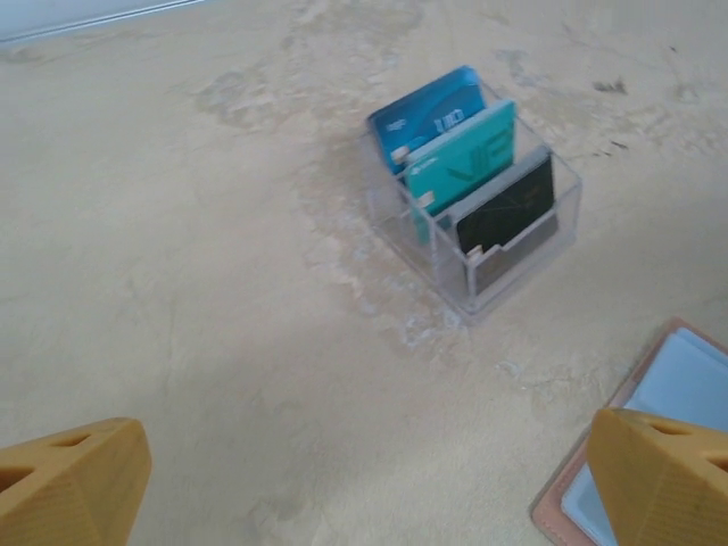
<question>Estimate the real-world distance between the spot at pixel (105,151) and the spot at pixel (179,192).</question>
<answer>7.6 cm.</answer>
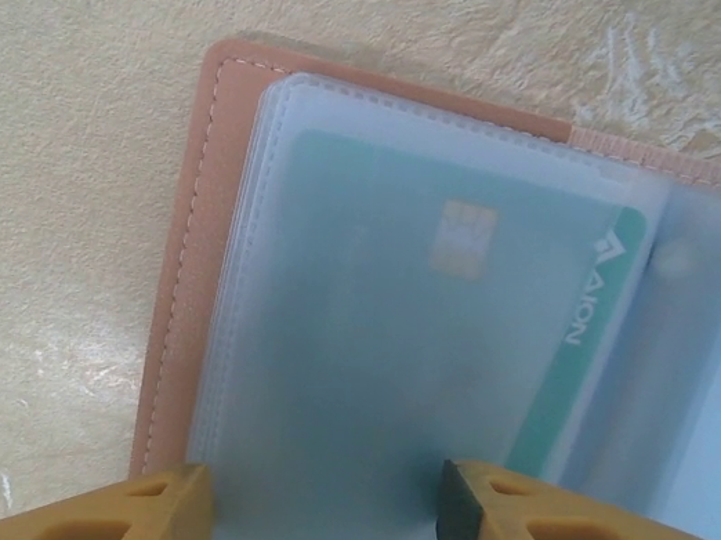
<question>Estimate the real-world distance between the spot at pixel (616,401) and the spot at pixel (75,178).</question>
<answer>9.9 cm.</answer>
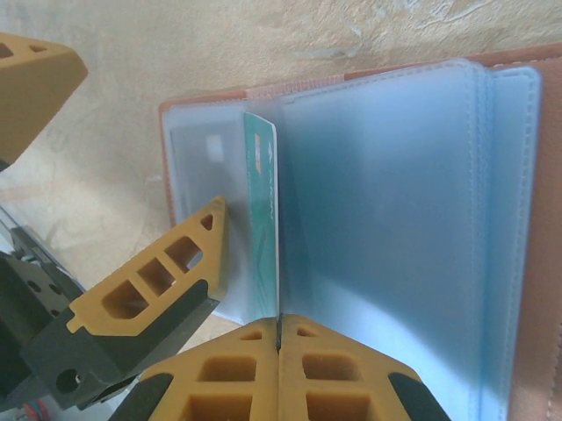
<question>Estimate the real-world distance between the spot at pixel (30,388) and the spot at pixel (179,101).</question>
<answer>12.3 cm.</answer>
